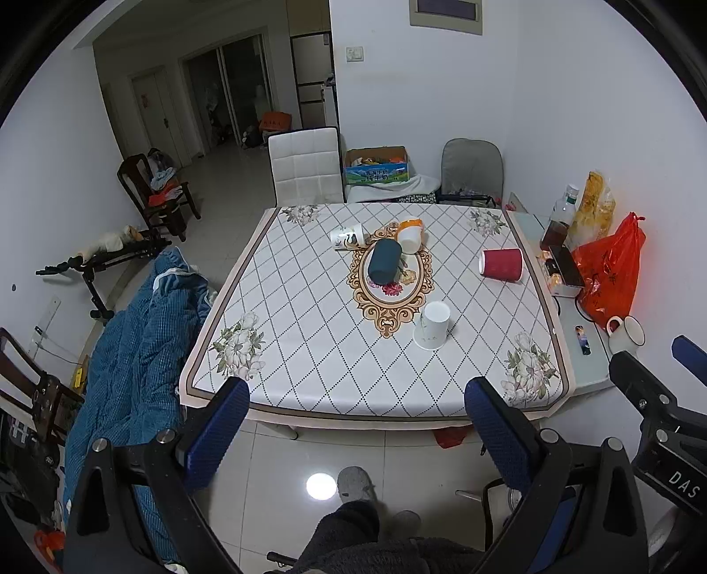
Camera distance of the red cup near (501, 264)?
Around 0.60 metres
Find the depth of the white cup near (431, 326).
Around 0.49 metres
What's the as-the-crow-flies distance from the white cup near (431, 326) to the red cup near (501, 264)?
Around 0.29 metres
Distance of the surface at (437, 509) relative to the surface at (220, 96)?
Around 5.83 metres
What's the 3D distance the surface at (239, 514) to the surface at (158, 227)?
Around 2.66 metres
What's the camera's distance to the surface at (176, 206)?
Around 2.04 metres
